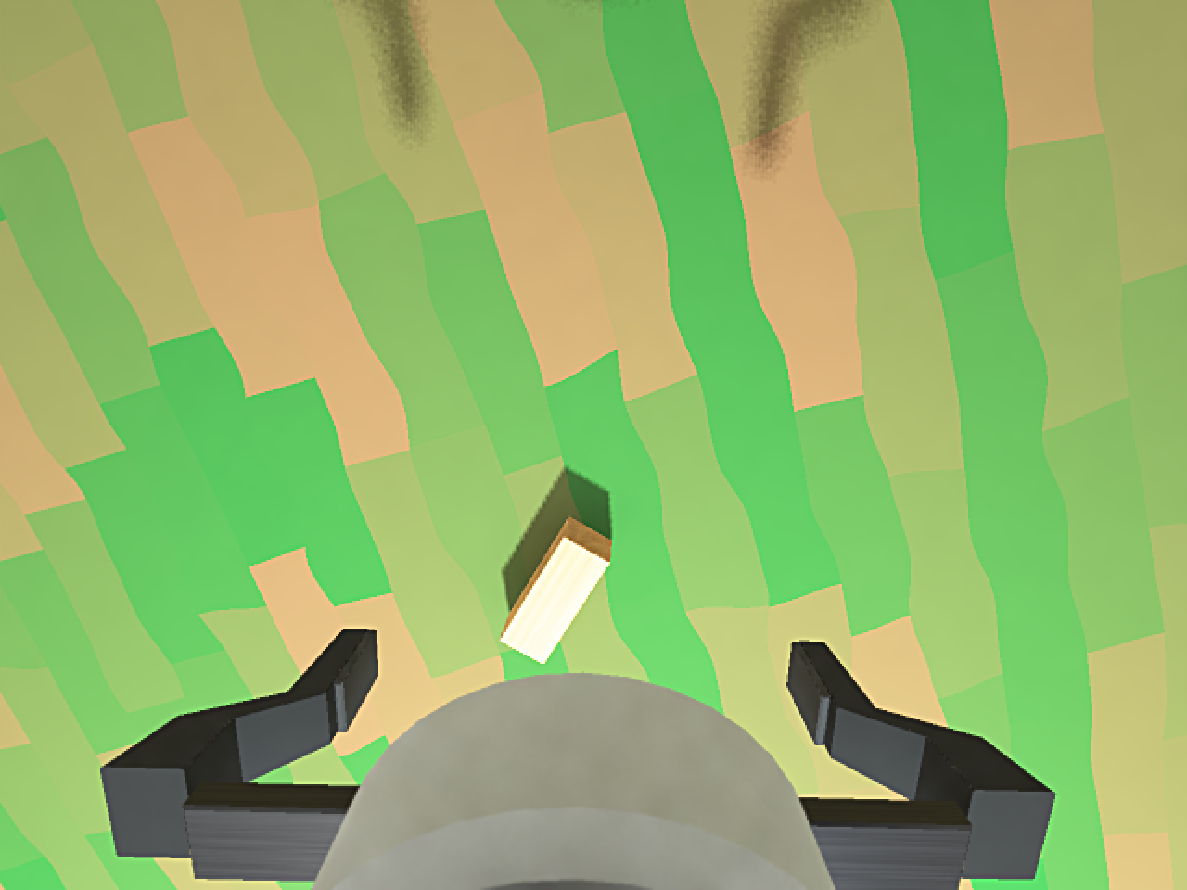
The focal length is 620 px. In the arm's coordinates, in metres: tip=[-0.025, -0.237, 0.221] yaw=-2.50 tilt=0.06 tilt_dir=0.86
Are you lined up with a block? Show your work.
Block: at (557, 590)
Going straight down, the gripper lands at: (604, 495)
Error right in the image ≈ -0.018 m
Error up in the image ≈ -0.035 m
Image right, in the arm's axes = (cos(yaw), sin(yaw)) = (cos(-2.50), sin(-2.50)) = (-0.801, -0.598)
Image up, in the arm's axes = (-sin(yaw), cos(yaw)) = (0.598, -0.801)
Move = error right * image right + error up * image up = -0.018 * (-0.801, -0.598) + (-0.035) * (0.598, -0.801) = (-0.007, 0.039) m
New position = tip + move = (-0.025, -0.237) + (-0.007, 0.039) = (-0.032, -0.198) m
Distance to move = sqrt((-0.007)^2 + 0.039^2) = 0.040 m
Lined up (within 0.02 m)? 0.040 >= 0.02, so no
